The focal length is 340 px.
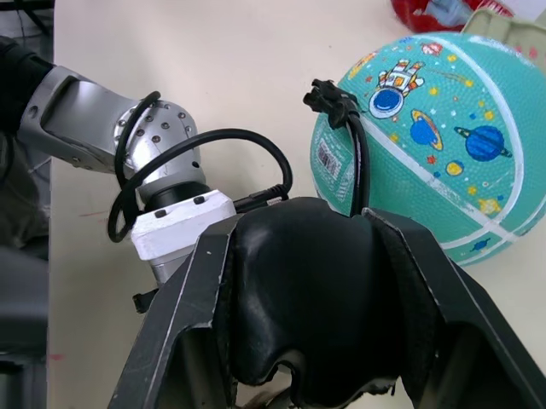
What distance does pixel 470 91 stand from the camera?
0.183 metres

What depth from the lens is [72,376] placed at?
0.212 meters

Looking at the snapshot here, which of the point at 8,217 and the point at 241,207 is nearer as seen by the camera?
the point at 241,207

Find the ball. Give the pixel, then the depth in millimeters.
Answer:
(426, 144), 186 millimeters

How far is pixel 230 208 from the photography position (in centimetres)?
17.2

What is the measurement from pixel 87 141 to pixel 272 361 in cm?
22.5

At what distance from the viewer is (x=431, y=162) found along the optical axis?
185 millimetres

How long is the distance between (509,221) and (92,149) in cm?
27.5

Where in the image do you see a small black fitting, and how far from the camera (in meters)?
[329,95], 0.199 meters

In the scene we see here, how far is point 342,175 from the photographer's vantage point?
22.2 cm

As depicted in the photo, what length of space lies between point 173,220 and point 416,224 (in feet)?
0.391

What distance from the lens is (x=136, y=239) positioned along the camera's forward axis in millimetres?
157

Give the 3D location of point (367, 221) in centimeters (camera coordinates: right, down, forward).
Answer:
(2.4, 0.6, 8.5)

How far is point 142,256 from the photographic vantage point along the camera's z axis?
157 millimetres

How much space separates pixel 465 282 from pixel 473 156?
0.473 ft

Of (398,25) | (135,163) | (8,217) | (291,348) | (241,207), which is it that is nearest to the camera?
(291,348)

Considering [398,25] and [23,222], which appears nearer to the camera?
[398,25]

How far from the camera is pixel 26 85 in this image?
21.7cm

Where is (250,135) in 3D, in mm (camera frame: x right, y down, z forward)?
(-14, -38, 194)
